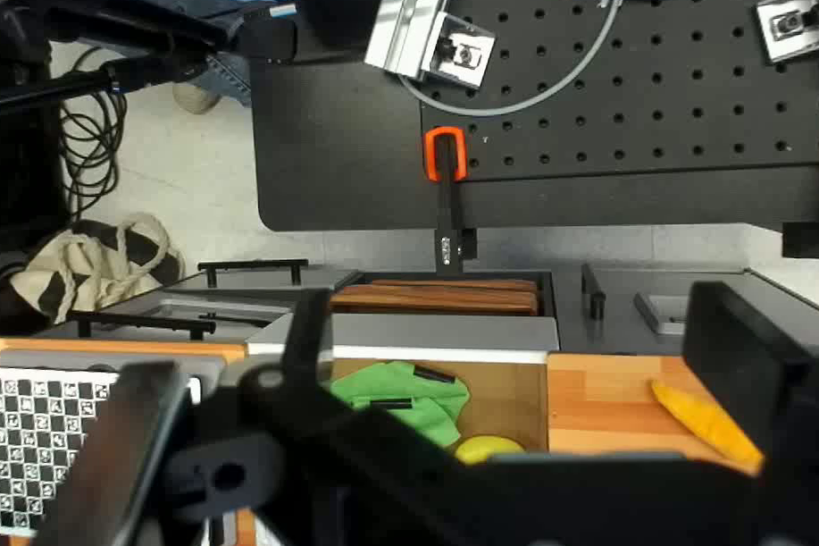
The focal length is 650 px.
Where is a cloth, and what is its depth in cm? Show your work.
Location: (387, 381)
Edge pixels: (356, 372), (458, 416)
Size in the image = sqrt((458 - 356)**2 + (416 - 372)**2) = 111 px
Actual size ~ 13.4 cm
Depth = focal length * actual size / size in the image = 650 * 13.4 / 111 = 78.5 cm
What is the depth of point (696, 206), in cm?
46.5
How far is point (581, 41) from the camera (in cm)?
46.3
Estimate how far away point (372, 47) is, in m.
0.465
